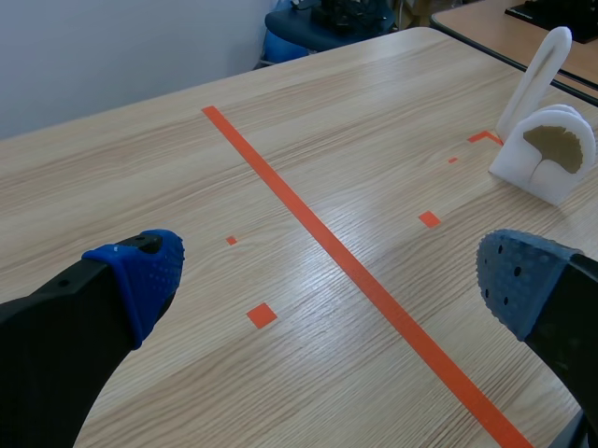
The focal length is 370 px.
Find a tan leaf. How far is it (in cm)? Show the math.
Location: (553, 145)
Edge pixels: (548, 158), (562, 129)
Size in the image = sqrt((562 - 548)^2 + (158 - 129)^2) = 32 px
Real size: about 3.4 cm
Depth = focal length * real size / size in the image = 370 * 3.4 / 32 = 39.3 cm
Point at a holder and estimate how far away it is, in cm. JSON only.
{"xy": [551, 168], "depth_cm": 42.0}
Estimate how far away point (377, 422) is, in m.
0.27
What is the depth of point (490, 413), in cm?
28.2
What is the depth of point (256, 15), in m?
1.61
